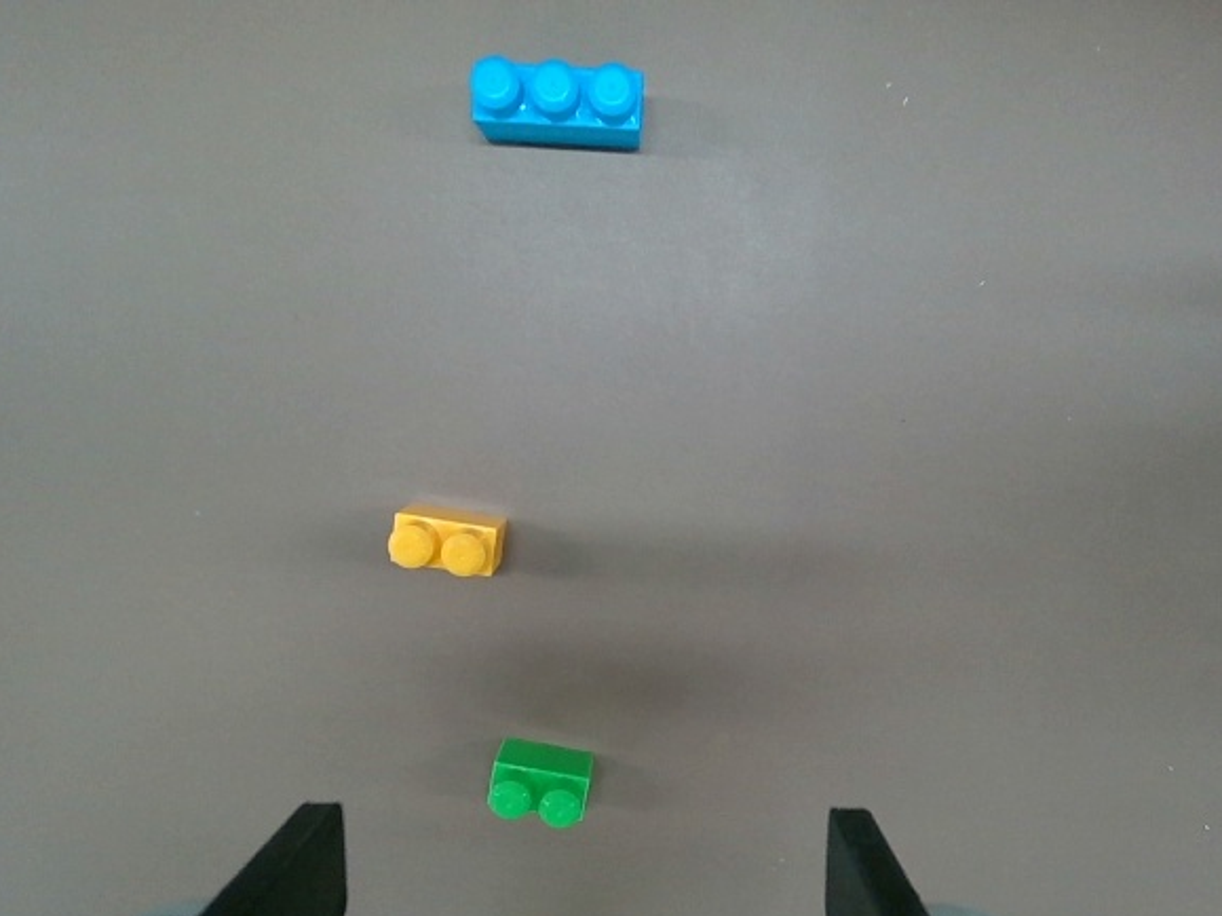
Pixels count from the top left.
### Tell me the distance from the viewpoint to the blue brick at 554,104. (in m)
0.440 m

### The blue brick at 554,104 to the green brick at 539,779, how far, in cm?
40.2 cm

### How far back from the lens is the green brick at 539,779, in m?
0.525 m

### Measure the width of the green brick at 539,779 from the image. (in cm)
4.2 cm

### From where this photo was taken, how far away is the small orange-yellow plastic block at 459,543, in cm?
48.2 cm

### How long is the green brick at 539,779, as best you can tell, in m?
0.062 m

